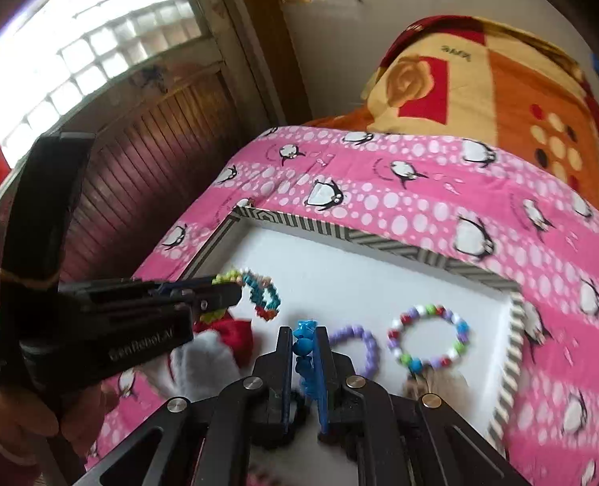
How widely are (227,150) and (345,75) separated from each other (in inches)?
14.89

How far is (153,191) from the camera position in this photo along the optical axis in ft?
1.45

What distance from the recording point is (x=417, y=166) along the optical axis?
0.970 ft

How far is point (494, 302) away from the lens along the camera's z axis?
7.02 inches

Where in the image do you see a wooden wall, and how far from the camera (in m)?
[143,149], 0.390 m

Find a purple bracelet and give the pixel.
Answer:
[358,348]

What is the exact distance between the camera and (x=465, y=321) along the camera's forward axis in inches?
6.98

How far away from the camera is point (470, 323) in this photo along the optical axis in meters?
0.17

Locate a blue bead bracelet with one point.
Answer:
(303, 360)

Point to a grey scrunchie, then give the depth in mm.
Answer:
(203, 364), 166 mm

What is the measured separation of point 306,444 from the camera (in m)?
0.15

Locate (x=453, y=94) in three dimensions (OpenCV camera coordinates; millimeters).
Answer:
(246, -250, 287)

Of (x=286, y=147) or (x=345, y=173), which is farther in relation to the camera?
(x=286, y=147)

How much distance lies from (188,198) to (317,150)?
1.059 ft

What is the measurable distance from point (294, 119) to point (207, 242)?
55.3 centimetres

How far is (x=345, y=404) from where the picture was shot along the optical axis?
6.6 centimetres

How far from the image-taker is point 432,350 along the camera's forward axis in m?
0.17

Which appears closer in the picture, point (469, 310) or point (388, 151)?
point (469, 310)

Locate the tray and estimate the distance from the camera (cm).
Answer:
[386, 249], 22.3 cm

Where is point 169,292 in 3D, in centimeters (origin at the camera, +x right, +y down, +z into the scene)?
(-8.7, 3.1, 14.5)

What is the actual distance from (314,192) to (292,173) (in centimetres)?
5.3

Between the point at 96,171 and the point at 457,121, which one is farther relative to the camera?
the point at 96,171

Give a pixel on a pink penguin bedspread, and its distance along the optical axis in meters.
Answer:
(434, 177), 0.275 meters
